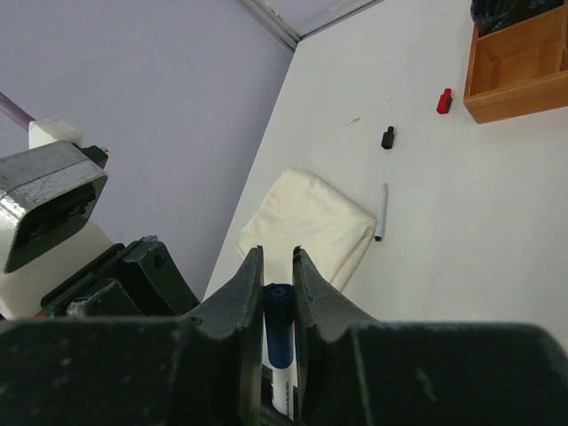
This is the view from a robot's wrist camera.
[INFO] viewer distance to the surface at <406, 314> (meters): 0.40
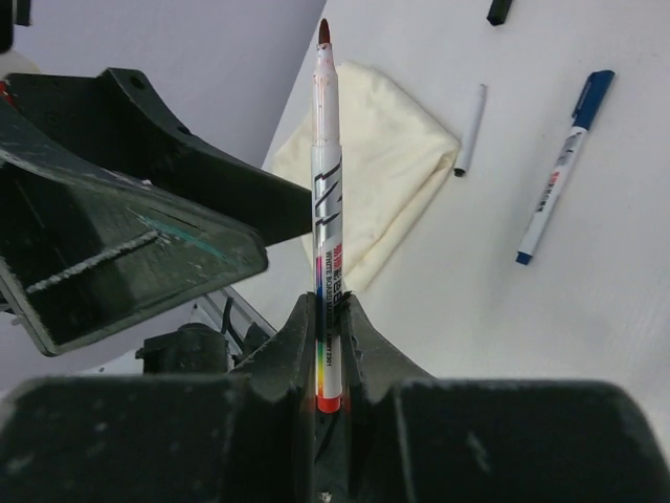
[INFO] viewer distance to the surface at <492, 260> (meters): 0.31
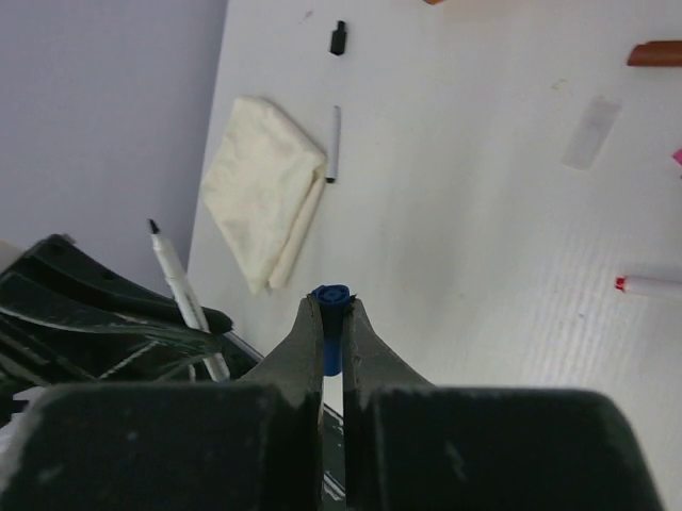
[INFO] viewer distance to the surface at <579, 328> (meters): 0.25
